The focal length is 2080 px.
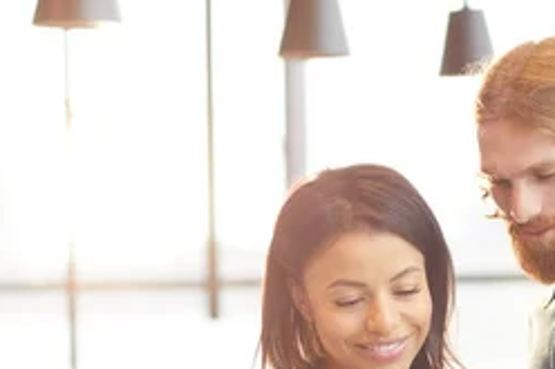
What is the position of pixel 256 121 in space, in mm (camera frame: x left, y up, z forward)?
(100, 296, 9831)

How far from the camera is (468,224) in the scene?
32.5 feet

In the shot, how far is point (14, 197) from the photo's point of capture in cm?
1162

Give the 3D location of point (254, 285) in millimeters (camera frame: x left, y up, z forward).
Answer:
(109, -465, 9591)

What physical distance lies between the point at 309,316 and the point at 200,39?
7.29 metres

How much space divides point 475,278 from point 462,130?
0.76 meters

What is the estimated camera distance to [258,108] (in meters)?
9.82

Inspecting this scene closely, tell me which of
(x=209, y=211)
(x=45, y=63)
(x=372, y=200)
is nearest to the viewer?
(x=372, y=200)

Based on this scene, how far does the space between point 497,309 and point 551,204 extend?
23.0 ft

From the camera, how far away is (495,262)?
9.72m

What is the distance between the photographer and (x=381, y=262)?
8.65ft

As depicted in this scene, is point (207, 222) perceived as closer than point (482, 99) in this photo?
No

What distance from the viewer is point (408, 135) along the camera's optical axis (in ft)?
32.0

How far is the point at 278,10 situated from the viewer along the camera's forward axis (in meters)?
9.80

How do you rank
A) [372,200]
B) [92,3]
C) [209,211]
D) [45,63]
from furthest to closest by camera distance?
[45,63]
[209,211]
[92,3]
[372,200]

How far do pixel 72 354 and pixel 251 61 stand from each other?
1.75 meters

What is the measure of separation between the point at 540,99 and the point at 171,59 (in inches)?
293

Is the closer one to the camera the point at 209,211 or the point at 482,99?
the point at 482,99

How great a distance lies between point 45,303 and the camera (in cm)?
1055

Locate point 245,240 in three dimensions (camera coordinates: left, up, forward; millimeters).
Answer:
(156, -269, 9973)

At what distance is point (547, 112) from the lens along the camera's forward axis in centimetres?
272

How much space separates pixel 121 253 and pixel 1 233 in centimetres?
155
